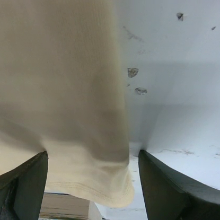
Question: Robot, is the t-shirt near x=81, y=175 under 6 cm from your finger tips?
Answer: yes

